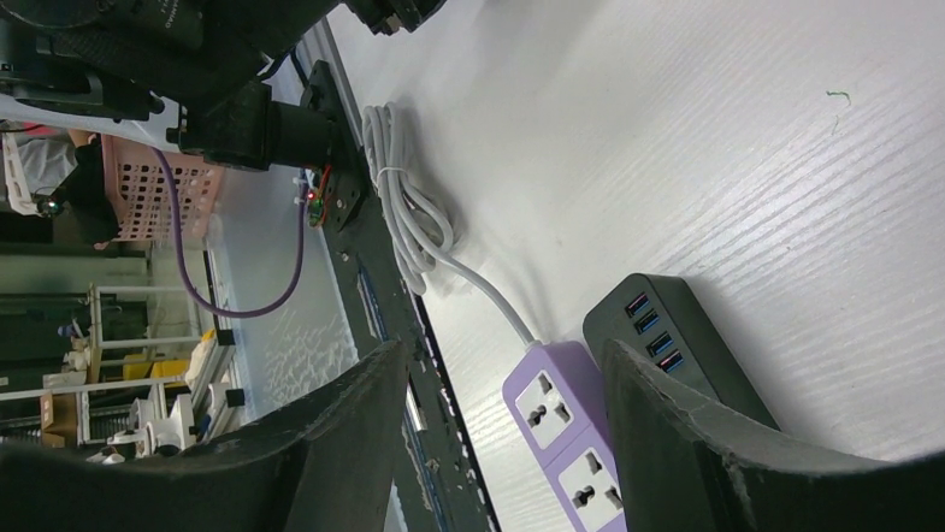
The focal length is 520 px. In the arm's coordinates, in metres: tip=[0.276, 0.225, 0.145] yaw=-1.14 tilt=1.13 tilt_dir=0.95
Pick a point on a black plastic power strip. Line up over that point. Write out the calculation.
Black plastic power strip: at (650, 315)
Where the gripper would land: (691, 332)
Offset right in the image ≈ -0.018 m
Offset up in the image ≈ 0.006 m
Image right, in the arm's axes = (cos(yaw), sin(yaw)) = (cos(-1.14), sin(-1.14)) = (0.418, -0.909)
Image up, in the arm's axes = (-sin(yaw), cos(yaw)) = (0.909, 0.418)
Move = offset right * image right + offset up * image up = -0.018 * (0.418, -0.909) + 0.006 * (0.909, 0.418) = (-0.002, 0.019) m
Goal = tip + move = (0.276, 0.225) + (-0.002, 0.019) = (0.274, 0.244) m
Distance to move = sqrt((-0.002)^2 + 0.019^2) = 0.019 m
Lined up before the move (within 0.02 m)? 0.019 < 0.02, so yes
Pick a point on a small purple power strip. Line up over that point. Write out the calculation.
Small purple power strip: at (554, 382)
Where the gripper would land: (691, 332)
Offset right in the image ≈ -0.079 m
Offset up in the image ≈ -0.031 m
Image right, in the arm's axes = (cos(yaw), sin(yaw)) = (cos(-1.14), sin(-1.14)) = (0.418, -0.909)
Image up, in the arm's axes = (-sin(yaw), cos(yaw)) = (0.909, 0.418)
Move = offset right * image right + offset up * image up = -0.079 * (0.418, -0.909) + (-0.031) * (0.909, 0.418) = (-0.061, 0.059) m
Goal = tip + move = (0.276, 0.225) + (-0.061, 0.059) = (0.215, 0.284) m
Distance to move = sqrt((-0.061)^2 + 0.059^2) = 0.085 m
Lined up before the move (within 0.02 m)? 0.085 >= 0.02, so no
